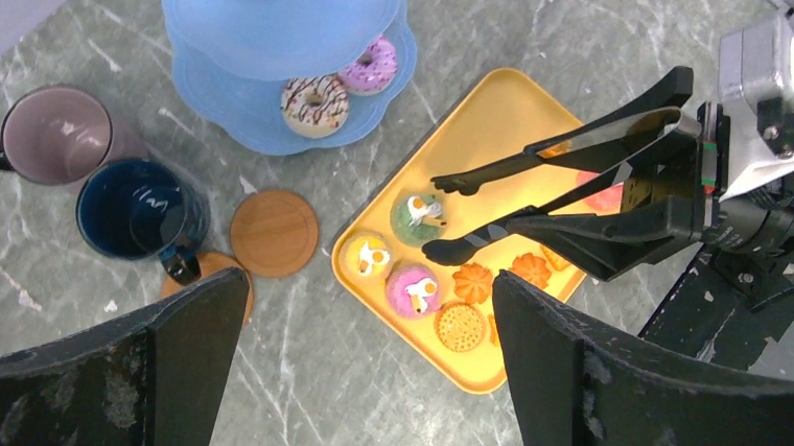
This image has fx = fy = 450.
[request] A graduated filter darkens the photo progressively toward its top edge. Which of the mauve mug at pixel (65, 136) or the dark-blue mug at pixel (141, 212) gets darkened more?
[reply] The mauve mug.
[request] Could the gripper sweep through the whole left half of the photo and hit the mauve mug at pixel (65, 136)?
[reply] Yes.
